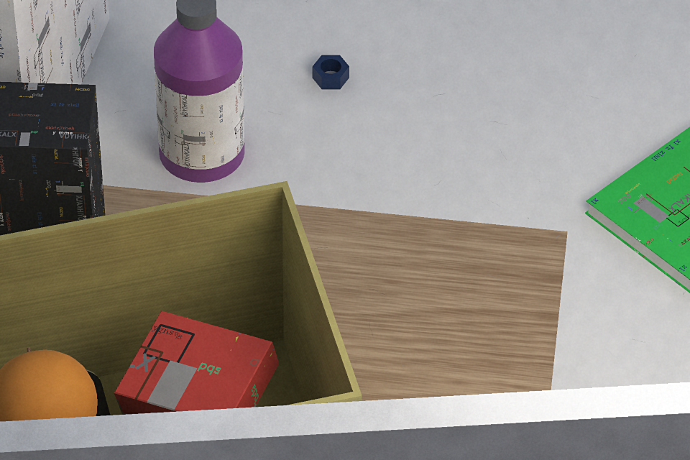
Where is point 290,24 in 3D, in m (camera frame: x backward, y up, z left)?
(-2.469, 0.169, 0.045)

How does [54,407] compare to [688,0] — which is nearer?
[54,407]

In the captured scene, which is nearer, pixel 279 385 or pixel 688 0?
pixel 279 385

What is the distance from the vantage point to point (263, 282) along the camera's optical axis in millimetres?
2184

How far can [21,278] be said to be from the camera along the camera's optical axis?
6.931 ft

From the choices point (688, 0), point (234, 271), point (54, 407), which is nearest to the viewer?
point (54, 407)

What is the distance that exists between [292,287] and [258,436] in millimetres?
614

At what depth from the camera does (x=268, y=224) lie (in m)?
2.140

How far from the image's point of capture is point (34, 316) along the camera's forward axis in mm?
2145

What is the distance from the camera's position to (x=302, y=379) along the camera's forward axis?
2189 millimetres

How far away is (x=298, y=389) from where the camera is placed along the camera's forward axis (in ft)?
7.239

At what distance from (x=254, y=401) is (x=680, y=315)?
1.200 feet

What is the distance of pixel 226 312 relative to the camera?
86.53 inches

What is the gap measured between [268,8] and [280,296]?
36.3 cm

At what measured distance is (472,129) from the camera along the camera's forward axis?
2.391 m

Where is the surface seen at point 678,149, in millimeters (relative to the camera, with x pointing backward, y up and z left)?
(-2358, 63, -261)

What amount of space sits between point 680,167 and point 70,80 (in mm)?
485
